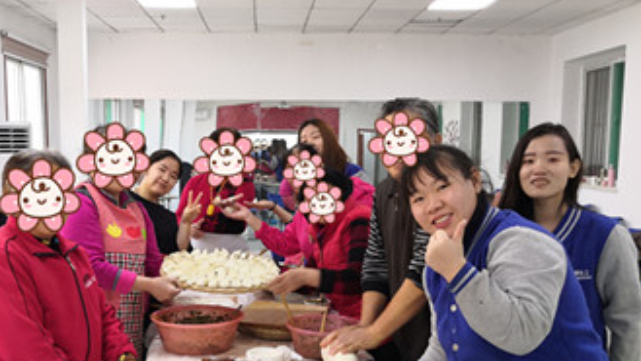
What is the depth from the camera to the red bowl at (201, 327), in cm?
293.9
